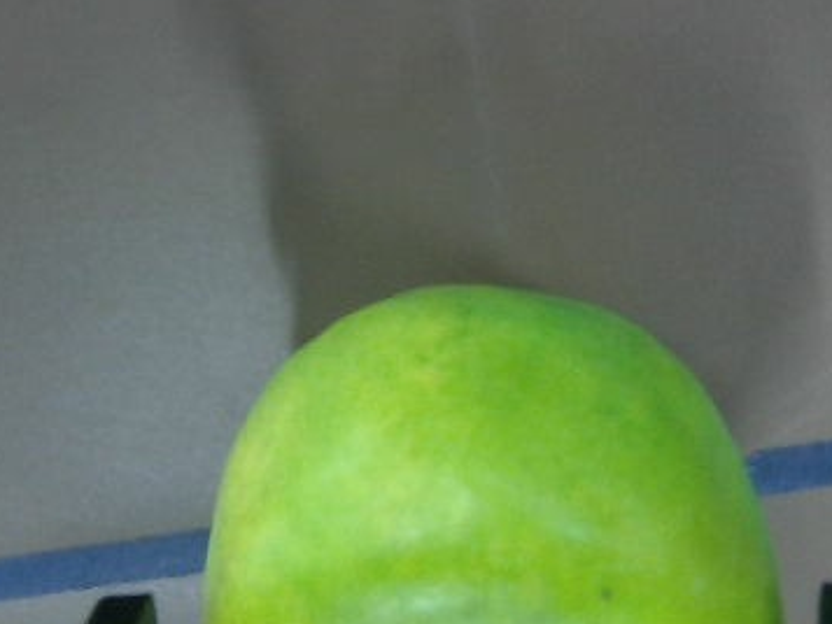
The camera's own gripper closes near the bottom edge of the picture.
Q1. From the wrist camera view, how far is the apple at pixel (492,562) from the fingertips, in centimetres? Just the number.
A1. 4.4

